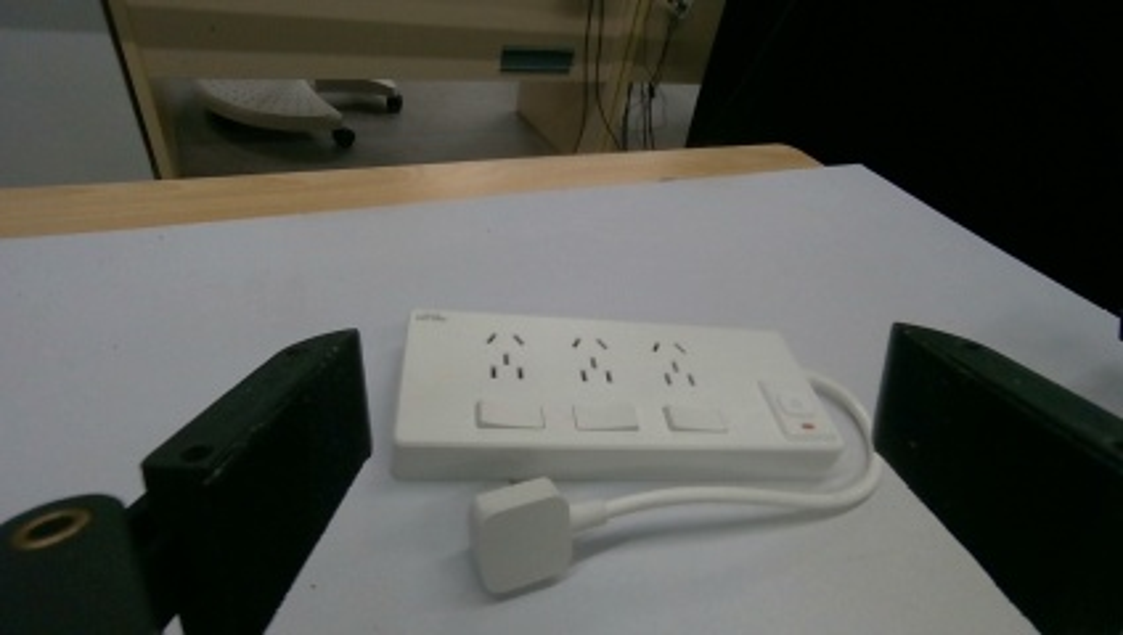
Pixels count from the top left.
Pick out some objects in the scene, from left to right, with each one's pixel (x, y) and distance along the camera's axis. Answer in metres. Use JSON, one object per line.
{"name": "white swivel chair base", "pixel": [274, 104], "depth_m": 1.687}
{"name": "white power strip", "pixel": [480, 395], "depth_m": 0.257}

